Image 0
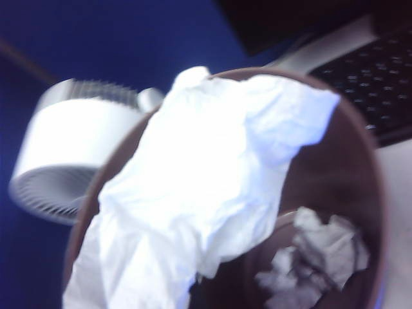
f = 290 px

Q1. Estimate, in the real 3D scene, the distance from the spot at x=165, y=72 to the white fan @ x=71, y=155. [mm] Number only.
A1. 279

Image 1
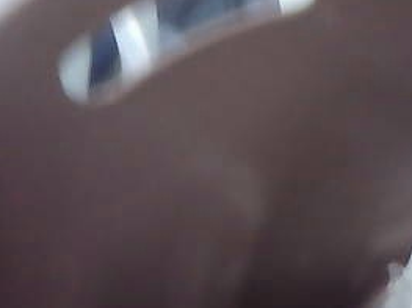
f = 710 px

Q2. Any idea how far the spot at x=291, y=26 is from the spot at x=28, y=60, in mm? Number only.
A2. 56

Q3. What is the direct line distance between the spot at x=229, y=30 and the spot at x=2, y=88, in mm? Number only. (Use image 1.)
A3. 49

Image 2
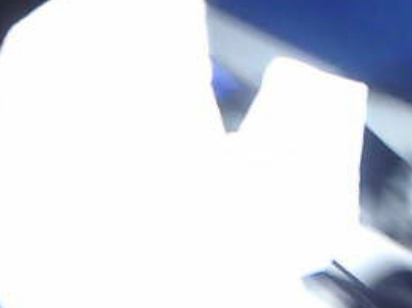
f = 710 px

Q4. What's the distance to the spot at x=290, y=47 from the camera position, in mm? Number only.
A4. 693

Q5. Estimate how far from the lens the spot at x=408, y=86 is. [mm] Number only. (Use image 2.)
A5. 632

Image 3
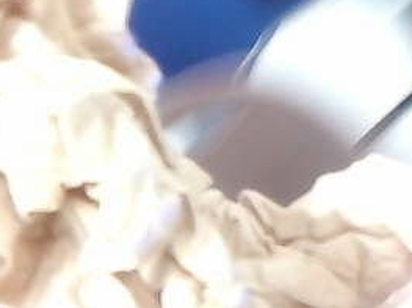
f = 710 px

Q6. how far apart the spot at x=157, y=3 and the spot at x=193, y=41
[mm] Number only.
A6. 61

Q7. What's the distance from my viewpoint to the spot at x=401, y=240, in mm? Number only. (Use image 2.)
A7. 508

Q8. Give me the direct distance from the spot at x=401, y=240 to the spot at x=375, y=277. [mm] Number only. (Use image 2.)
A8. 79

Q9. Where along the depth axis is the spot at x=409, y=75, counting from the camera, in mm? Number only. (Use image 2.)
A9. 623

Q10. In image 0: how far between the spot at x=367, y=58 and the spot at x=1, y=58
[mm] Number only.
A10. 563

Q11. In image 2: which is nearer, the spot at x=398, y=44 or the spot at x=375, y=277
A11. spot at x=375, y=277

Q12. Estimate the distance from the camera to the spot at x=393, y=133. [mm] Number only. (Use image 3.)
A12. 530

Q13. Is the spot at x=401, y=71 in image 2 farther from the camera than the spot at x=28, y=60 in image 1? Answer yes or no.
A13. Yes

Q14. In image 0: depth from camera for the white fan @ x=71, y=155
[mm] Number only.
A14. 340

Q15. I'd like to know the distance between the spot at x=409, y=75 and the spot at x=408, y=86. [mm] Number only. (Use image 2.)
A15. 13

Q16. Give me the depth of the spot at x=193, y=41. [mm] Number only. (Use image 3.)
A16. 697

